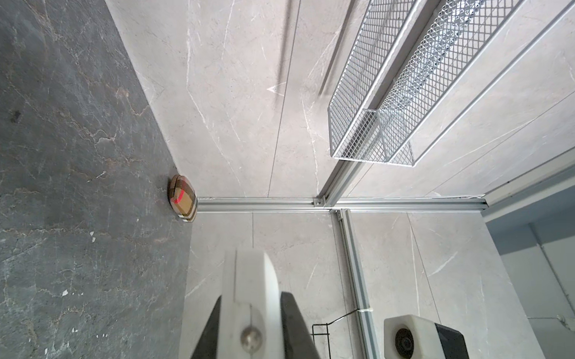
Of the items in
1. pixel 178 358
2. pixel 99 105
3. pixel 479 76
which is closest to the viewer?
pixel 99 105

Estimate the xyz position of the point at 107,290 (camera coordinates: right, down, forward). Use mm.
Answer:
(-203, 117, 277)

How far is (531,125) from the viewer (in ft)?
1.966

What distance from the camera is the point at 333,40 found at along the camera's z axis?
0.371 meters

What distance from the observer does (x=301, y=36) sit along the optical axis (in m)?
0.359

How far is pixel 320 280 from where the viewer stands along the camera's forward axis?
78.7 cm

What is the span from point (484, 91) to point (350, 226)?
1.941ft

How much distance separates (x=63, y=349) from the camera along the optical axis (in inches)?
8.18

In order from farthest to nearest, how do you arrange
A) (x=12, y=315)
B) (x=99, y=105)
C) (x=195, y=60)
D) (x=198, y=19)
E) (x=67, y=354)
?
(x=195, y=60)
(x=198, y=19)
(x=99, y=105)
(x=67, y=354)
(x=12, y=315)

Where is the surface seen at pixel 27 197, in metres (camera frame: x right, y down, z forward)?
(-0.184, 0.013, 0.164)

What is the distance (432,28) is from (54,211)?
0.446 m

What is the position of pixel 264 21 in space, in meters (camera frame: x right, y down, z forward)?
(-0.032, -0.197, 0.332)

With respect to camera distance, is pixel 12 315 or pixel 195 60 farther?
pixel 195 60

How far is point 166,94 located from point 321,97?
10.66 inches

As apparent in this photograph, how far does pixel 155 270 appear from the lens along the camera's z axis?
0.430 metres

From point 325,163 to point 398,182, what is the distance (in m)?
0.257

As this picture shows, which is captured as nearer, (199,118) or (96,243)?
(96,243)

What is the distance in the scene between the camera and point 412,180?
79.4 centimetres

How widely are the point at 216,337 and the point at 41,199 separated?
197 millimetres

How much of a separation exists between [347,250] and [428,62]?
55.8cm

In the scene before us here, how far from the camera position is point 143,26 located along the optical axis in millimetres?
312

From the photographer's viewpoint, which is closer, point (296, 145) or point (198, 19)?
point (198, 19)

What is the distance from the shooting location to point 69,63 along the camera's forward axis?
20.0cm
